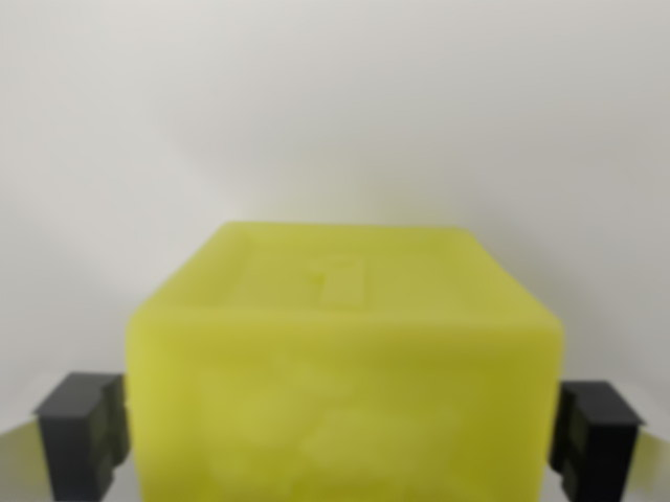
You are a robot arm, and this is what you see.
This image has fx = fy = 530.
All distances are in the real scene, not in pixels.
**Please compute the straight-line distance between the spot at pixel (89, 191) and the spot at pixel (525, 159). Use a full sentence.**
From the spot at pixel (89, 191) to the spot at pixel (525, 159) it is 8.7 centimeters.

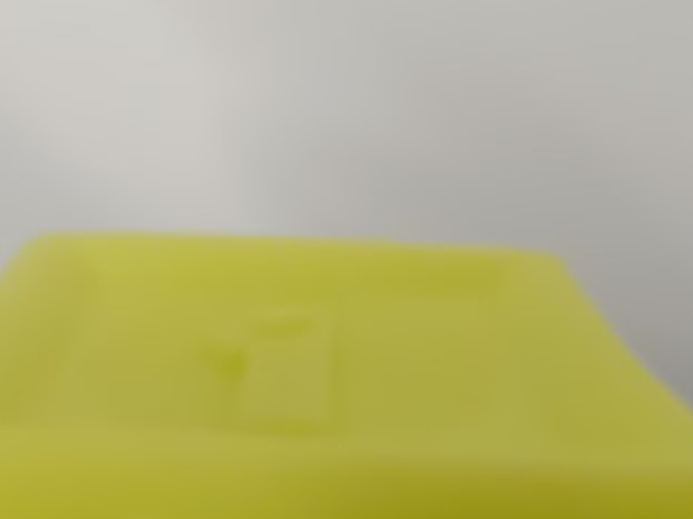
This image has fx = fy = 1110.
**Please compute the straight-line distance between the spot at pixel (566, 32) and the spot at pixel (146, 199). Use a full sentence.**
From the spot at pixel (566, 32) to the spot at pixel (146, 199) it is 8.8 centimeters.

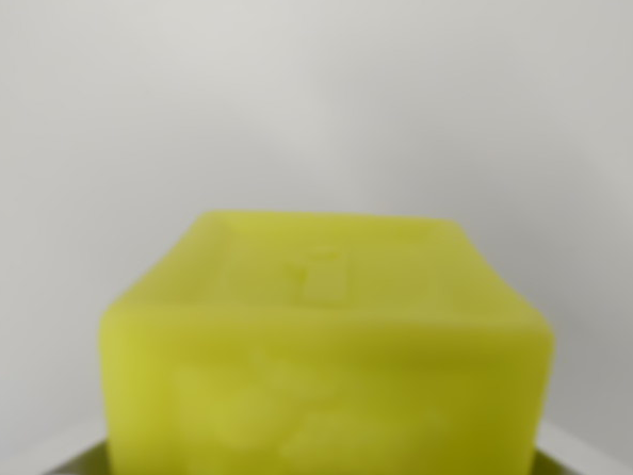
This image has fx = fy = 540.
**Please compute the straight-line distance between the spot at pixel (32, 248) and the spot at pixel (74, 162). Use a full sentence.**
From the spot at pixel (32, 248) to the spot at pixel (74, 162) it is 6.8 centimeters.

